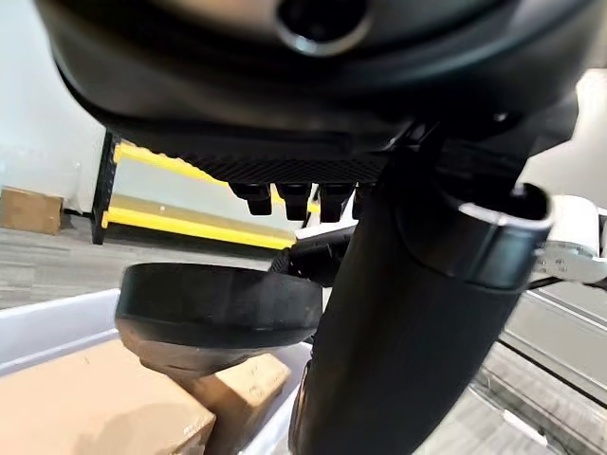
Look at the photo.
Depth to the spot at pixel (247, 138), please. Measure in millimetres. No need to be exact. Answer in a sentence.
The camera is 60 millimetres from the spot at pixel (247, 138).

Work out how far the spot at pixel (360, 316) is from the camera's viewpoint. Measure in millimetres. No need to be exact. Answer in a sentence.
I'd say 81 millimetres.

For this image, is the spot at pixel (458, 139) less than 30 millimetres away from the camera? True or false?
false

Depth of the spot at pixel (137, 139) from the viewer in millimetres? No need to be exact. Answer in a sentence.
The depth is 64 millimetres.

